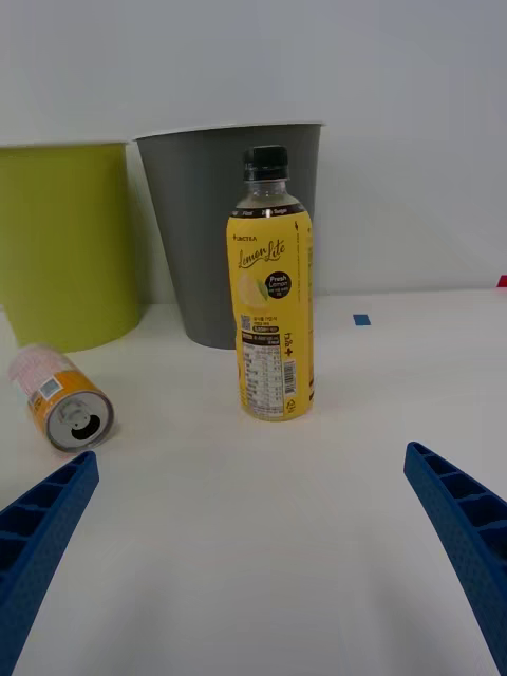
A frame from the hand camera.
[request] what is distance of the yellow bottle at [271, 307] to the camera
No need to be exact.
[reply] 0.30 m
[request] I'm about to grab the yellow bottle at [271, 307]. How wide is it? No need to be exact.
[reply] 0.06 m
